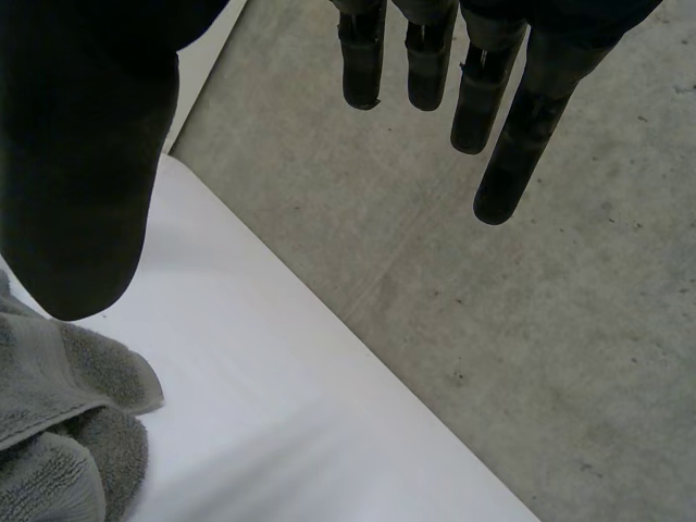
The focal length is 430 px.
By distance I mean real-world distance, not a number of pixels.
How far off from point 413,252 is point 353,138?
0.23 metres

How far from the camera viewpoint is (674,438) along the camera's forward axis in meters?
0.54

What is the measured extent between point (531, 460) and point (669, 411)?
192 mm

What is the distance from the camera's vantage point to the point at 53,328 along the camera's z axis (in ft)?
1.10

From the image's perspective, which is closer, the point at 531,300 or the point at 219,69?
the point at 531,300

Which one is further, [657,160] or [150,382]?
[657,160]

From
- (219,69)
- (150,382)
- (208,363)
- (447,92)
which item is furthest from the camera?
(219,69)

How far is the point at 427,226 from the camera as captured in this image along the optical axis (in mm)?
700

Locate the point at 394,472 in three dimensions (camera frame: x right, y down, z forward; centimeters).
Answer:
(6.0, 26.0, 51.5)

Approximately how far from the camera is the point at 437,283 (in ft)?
2.27

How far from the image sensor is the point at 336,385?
0.60 m

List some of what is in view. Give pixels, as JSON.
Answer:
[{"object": "towel", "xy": [54, 425]}]

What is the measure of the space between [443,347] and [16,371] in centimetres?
55.4

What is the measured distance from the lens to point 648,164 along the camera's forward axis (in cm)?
55.6

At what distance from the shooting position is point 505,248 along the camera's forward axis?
64.1 centimetres

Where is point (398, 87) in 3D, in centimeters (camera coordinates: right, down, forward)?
(9.2, -28.7, 72.2)

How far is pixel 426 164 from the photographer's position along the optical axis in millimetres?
699

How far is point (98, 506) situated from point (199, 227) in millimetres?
561
